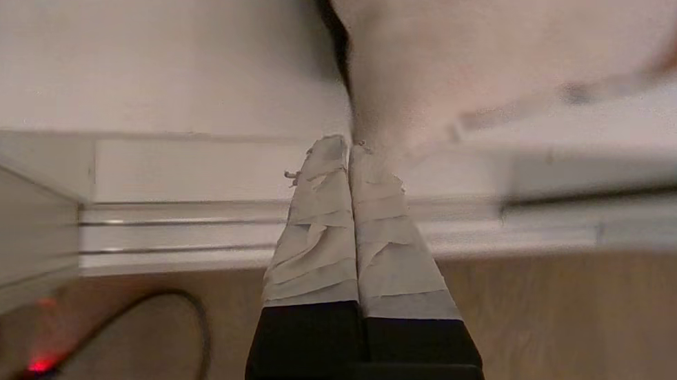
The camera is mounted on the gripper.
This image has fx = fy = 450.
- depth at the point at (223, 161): 68.9cm
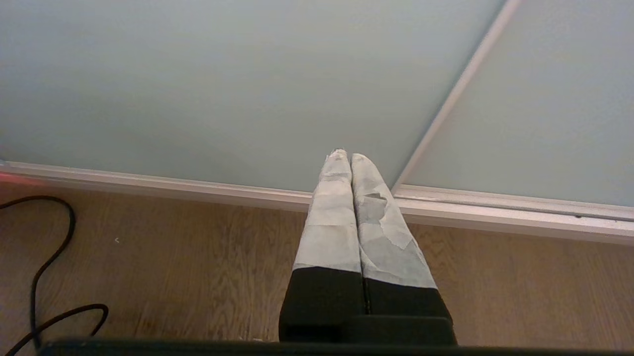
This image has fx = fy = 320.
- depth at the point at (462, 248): 77.2cm
